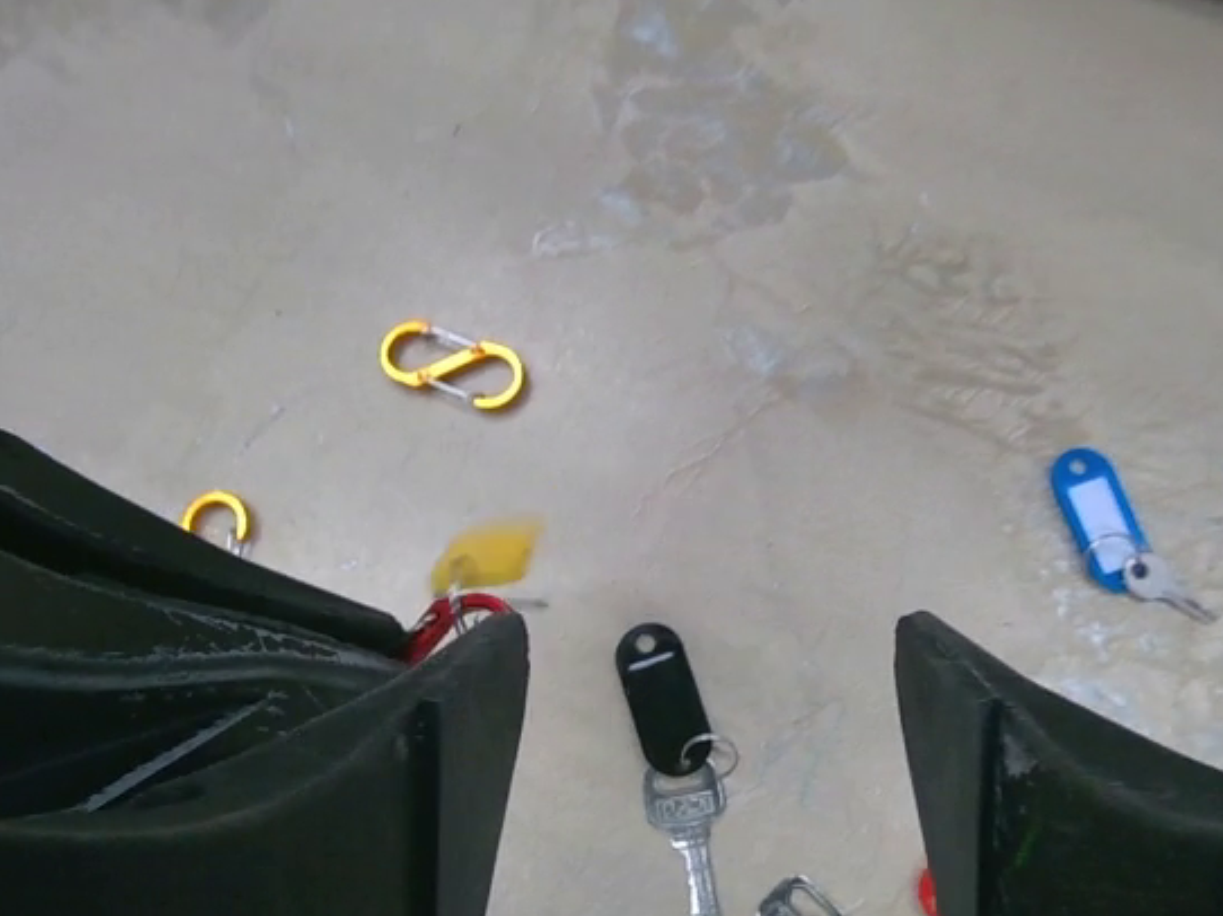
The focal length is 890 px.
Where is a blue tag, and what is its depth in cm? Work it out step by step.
Position in the image: (1090, 492)
Edge pixels: (1070, 450), (1122, 567)
Size in pixels = √((1122 - 1070)² + (567 - 450)²) = 128 px
Physical size ≈ 4.1 cm
Distance = focal length × physical size / size in pixels = 890 × 4.1 / 128 = 28.5 cm
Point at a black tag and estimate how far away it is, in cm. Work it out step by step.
Position in the image: (669, 716)
Edge pixels: (639, 626), (687, 771)
Size in pixels = √((687 - 639)² + (771 - 626)²) = 153 px
Physical size ≈ 4.8 cm
Distance = focal length × physical size / size in pixels = 890 × 4.8 / 153 = 27.9 cm
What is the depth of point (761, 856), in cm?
27.1
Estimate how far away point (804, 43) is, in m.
0.33
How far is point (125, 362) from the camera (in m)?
0.31
